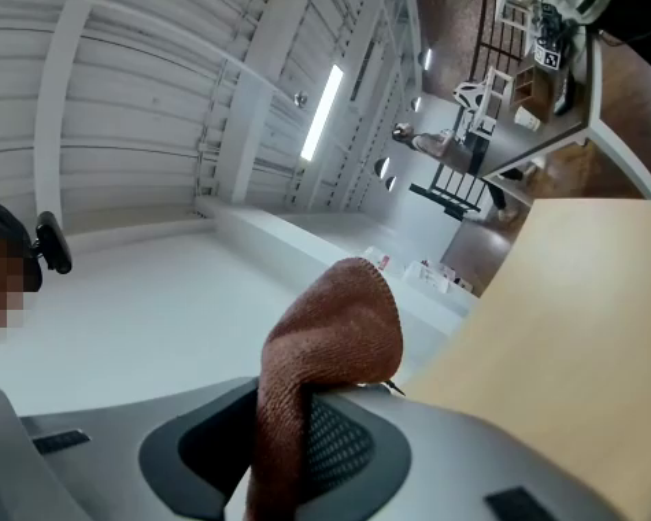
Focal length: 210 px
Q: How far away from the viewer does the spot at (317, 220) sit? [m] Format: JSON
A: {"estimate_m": 4.100}
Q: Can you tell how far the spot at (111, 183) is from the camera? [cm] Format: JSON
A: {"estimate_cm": 106.8}
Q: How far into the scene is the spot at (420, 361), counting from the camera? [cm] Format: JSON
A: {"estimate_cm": 137.5}
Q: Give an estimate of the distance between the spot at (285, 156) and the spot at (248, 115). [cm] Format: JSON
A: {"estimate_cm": 137.4}
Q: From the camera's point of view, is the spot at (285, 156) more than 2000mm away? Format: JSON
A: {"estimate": true}
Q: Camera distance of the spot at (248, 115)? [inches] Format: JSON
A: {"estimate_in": 68.6}
